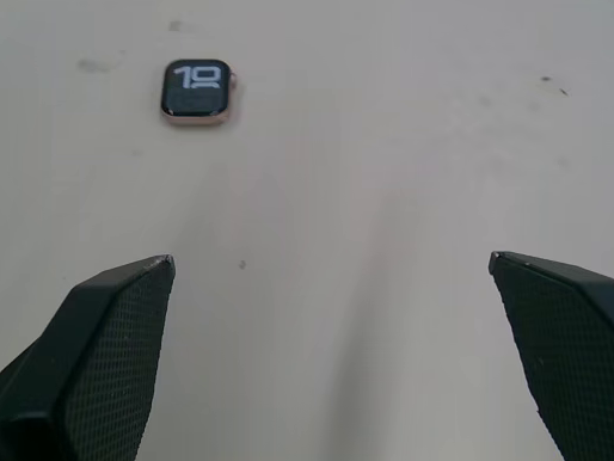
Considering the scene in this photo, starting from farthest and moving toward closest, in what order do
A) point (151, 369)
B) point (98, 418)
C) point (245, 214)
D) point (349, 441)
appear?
point (245, 214), point (349, 441), point (151, 369), point (98, 418)

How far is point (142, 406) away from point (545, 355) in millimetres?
71

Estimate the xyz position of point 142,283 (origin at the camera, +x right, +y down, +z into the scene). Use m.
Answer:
(-0.029, 0.009, 0.082)

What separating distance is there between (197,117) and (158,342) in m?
0.155

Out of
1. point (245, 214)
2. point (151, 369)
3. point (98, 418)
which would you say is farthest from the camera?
point (245, 214)

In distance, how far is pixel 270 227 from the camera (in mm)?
211

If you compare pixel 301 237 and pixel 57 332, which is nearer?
pixel 57 332

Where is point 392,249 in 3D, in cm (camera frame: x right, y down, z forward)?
(3.8, 0.8, 21.0)

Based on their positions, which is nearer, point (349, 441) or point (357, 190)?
point (349, 441)

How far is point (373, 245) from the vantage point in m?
0.210

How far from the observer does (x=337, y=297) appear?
0.650 feet

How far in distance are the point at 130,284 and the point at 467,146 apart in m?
0.205

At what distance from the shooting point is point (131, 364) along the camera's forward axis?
7.5 cm

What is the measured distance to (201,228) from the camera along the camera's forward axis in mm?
208

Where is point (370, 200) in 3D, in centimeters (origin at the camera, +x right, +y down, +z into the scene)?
(3.0, -1.4, 22.2)

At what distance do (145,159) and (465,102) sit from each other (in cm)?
17.0

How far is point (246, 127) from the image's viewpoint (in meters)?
0.236

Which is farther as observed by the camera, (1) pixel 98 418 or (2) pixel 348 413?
(2) pixel 348 413

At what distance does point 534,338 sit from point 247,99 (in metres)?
0.193

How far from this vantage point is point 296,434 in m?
0.170

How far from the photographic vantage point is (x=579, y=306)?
7.4cm

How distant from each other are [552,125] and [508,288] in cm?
19.3

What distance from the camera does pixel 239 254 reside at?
8.00 inches
